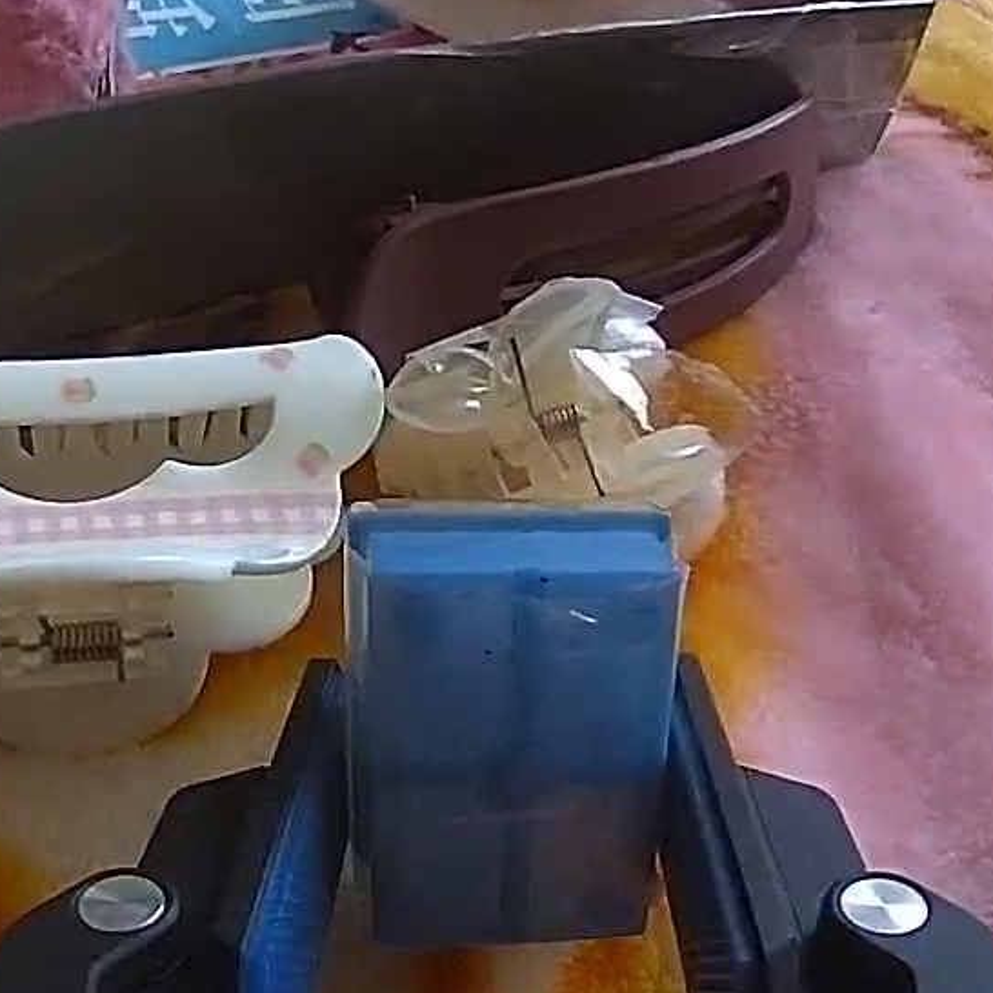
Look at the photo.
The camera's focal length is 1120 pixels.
From the image, the width of the blue box at <511, 642> is estimated at 1.1 in.
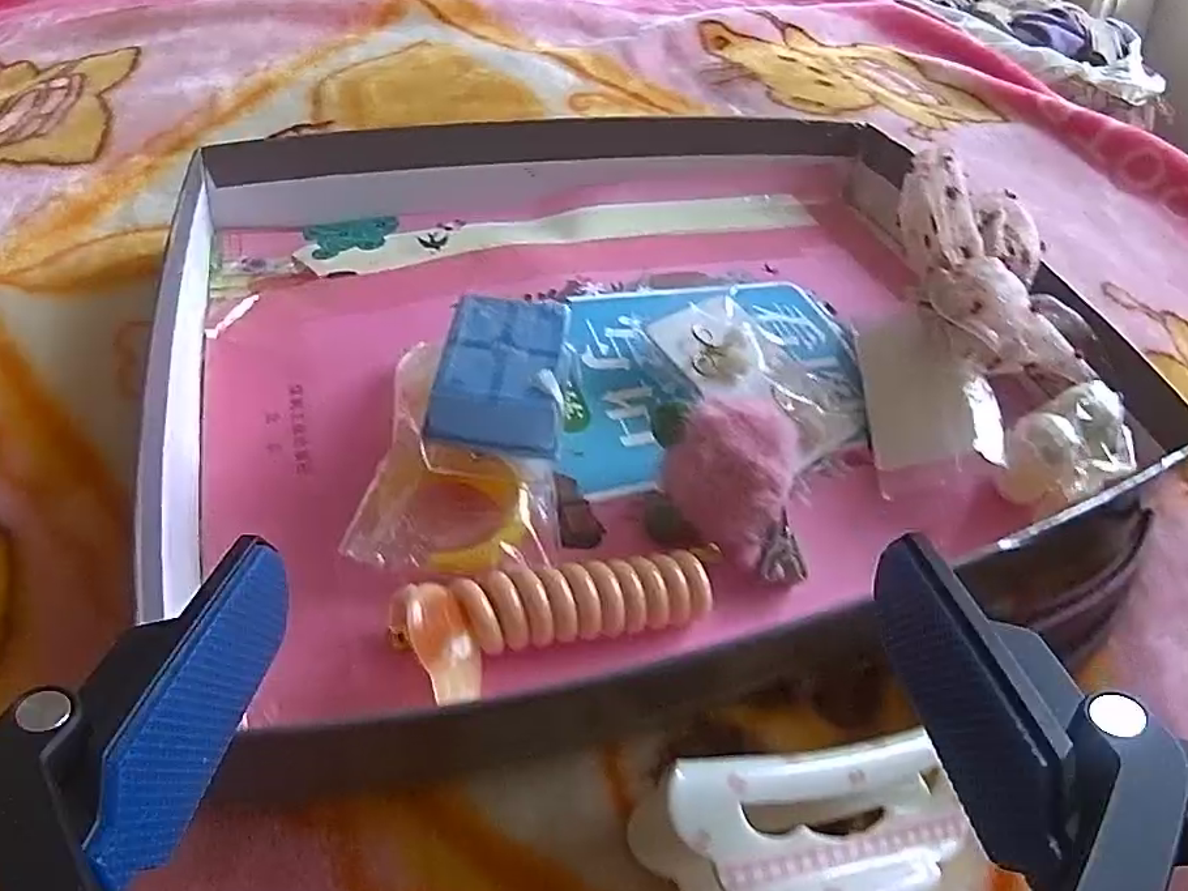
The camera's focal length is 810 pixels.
From the image, the width of the fuzzy pink pom at <733, 461> is estimated at 1.2 in.
